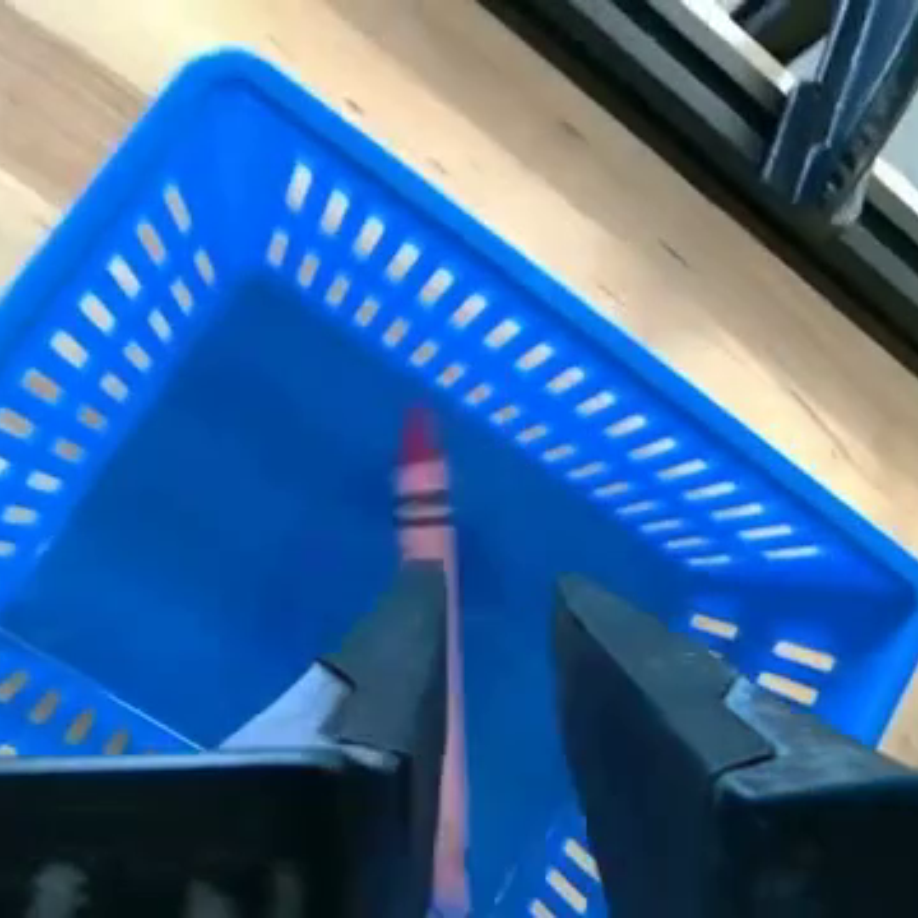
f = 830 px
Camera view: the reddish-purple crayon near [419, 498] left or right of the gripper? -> left
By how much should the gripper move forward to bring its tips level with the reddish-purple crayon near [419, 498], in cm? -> 6.3 centimetres
